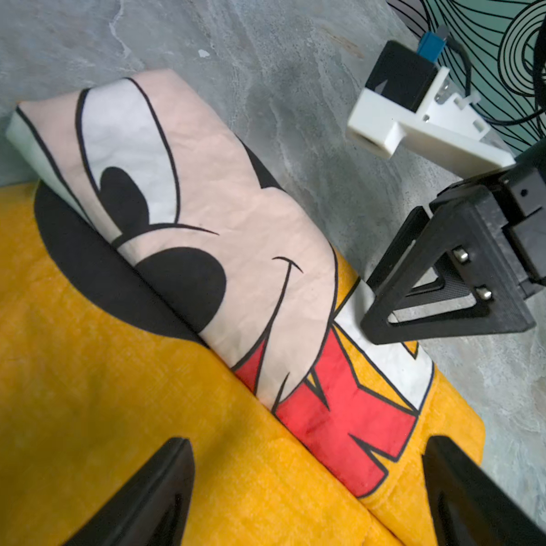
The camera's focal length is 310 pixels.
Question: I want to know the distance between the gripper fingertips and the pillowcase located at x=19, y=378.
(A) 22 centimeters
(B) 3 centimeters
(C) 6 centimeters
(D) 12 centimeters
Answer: D

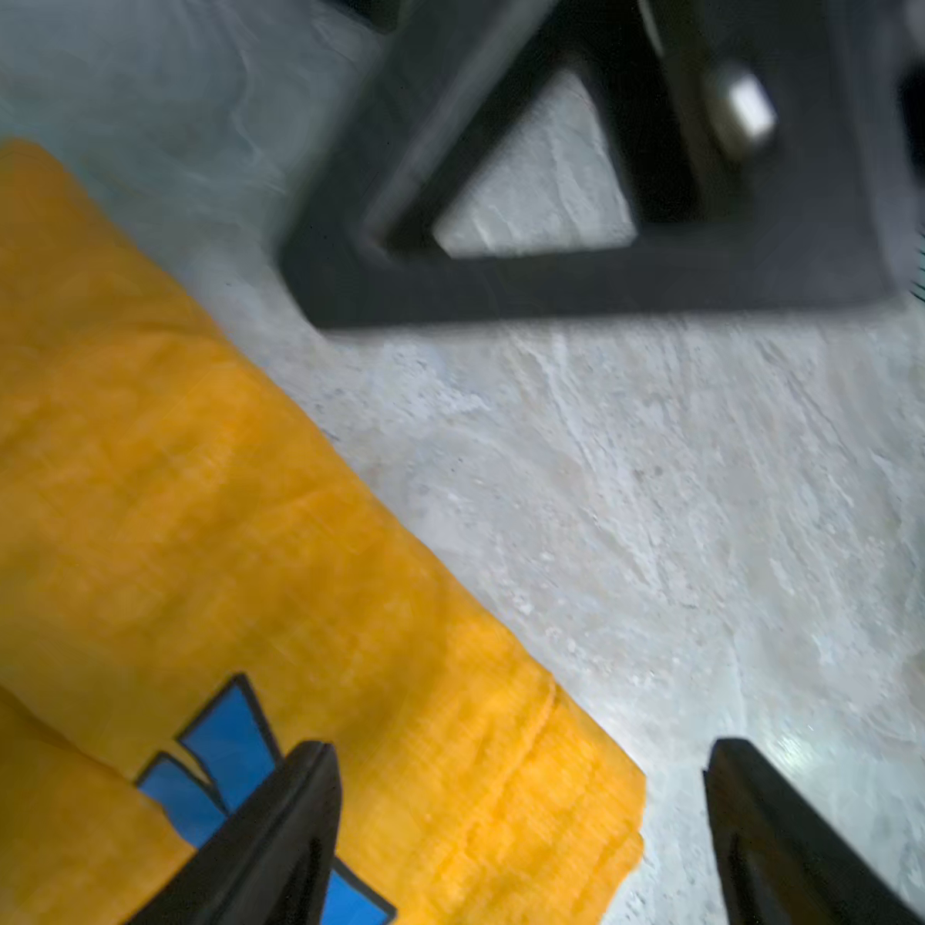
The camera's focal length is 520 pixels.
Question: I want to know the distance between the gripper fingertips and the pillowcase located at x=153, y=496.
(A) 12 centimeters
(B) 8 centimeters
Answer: A

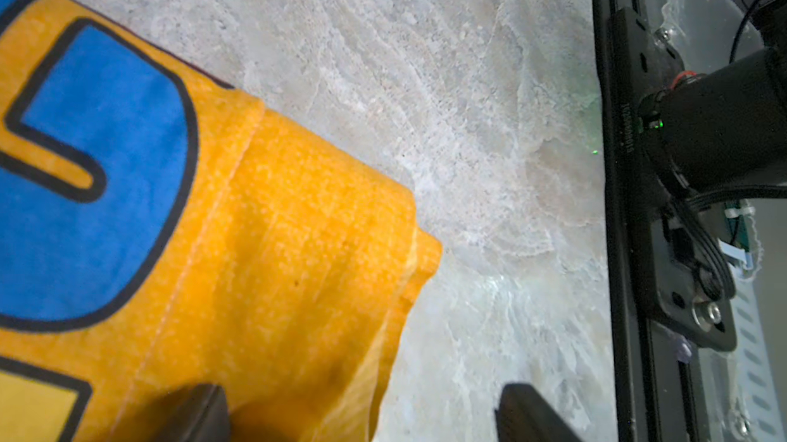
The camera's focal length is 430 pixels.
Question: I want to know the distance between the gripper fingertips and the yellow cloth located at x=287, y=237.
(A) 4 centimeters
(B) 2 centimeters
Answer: A

